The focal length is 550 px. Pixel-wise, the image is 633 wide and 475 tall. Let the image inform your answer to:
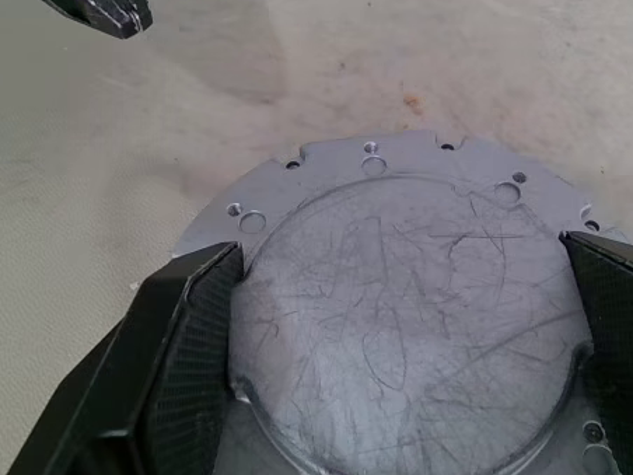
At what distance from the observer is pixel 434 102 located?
0.146 m

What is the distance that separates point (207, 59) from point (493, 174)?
0.090m

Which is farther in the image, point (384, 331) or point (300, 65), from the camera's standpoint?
point (300, 65)

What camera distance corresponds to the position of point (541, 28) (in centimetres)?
15.2

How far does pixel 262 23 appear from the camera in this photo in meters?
0.160

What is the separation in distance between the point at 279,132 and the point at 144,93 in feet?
0.128

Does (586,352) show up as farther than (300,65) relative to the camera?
No

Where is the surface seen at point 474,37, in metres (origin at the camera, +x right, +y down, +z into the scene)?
(0.045, -0.058, 0.153)

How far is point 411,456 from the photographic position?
0.081m

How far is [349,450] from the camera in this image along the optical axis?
0.270 feet

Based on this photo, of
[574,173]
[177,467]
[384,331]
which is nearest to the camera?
[177,467]

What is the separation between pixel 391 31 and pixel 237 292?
0.319ft

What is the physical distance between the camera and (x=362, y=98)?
148 mm

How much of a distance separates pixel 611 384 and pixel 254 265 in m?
0.061

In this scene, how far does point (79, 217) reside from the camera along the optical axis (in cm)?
13.5

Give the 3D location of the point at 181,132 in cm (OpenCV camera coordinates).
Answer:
(-3.5, -2.8, 14.6)

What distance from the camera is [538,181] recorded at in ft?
0.347
